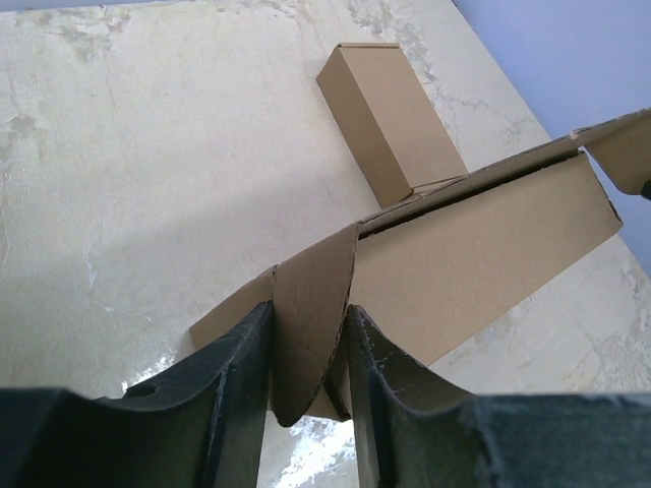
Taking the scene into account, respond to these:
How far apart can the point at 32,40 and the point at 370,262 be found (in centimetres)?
35.5

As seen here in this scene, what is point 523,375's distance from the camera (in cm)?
42.9

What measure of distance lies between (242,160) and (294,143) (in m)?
0.06

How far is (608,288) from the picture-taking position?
0.56m

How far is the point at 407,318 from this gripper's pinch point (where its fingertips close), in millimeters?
44

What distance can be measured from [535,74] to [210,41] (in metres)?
0.54

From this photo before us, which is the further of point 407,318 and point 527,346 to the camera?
point 527,346

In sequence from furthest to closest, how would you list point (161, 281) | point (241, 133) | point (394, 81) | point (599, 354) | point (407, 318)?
point (599, 354) > point (394, 81) > point (241, 133) > point (161, 281) > point (407, 318)

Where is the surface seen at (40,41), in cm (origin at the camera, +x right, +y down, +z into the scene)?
(-24.3, -17.1, 32.6)

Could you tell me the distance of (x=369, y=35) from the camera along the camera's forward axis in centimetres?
52.9

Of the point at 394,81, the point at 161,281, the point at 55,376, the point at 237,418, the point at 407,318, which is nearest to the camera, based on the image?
the point at 237,418

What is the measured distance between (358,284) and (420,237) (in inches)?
1.68

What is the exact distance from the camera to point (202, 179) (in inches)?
13.64

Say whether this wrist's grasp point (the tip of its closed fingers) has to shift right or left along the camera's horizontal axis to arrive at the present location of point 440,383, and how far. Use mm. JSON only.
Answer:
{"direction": "right", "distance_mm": 30}

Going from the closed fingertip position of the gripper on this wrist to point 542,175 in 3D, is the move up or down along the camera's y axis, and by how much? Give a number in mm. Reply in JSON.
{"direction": "up", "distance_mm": 69}

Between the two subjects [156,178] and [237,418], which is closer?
[237,418]

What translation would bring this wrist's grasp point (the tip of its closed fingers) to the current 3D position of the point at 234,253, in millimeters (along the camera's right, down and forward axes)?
(-74, -19, 186)

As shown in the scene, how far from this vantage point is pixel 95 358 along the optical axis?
0.868ft

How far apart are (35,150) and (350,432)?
0.33m

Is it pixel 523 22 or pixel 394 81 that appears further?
pixel 523 22

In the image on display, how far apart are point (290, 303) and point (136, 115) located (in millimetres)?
287

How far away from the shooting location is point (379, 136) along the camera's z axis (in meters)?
0.40

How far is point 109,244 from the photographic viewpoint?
29.4 centimetres

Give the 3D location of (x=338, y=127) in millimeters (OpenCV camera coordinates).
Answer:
(7, -133, 441)

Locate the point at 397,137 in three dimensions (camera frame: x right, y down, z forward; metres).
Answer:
(0.066, -0.111, 0.401)

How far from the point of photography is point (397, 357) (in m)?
0.09

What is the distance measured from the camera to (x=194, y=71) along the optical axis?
383 mm
